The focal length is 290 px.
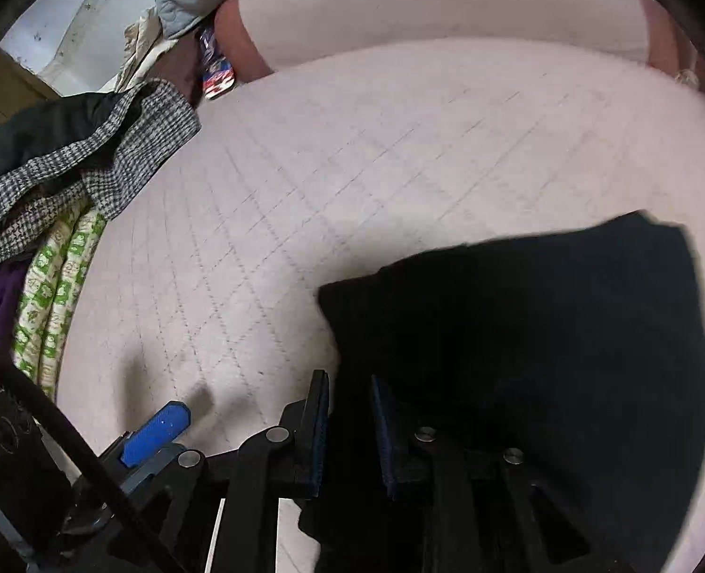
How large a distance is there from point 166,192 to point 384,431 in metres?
0.385

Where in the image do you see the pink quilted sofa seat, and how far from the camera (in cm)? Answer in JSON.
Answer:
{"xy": [350, 177], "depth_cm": 19.9}

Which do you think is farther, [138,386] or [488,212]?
[138,386]

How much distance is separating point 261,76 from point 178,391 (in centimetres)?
48.6

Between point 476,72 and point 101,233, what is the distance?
625mm

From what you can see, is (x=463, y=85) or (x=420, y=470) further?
(x=463, y=85)

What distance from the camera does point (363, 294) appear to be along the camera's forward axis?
15.6cm

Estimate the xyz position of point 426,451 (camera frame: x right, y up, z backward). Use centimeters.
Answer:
(2.0, -4.4, -6.7)

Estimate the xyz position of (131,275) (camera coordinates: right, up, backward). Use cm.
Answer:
(-26.1, 1.7, -27.2)

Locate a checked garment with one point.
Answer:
(82,166)

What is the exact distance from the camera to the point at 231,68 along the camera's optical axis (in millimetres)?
385

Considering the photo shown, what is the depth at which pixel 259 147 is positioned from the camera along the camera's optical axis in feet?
0.859

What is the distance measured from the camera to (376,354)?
136 mm

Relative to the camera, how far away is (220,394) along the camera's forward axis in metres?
0.170

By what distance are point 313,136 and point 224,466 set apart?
25.2 centimetres

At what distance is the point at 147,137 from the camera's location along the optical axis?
1.190ft

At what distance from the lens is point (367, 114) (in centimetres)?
22.3

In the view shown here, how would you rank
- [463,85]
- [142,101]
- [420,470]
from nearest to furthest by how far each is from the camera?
[420,470] < [463,85] < [142,101]

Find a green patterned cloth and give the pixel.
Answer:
[53,299]

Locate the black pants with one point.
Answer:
(530, 346)

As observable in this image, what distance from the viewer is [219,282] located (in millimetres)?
207
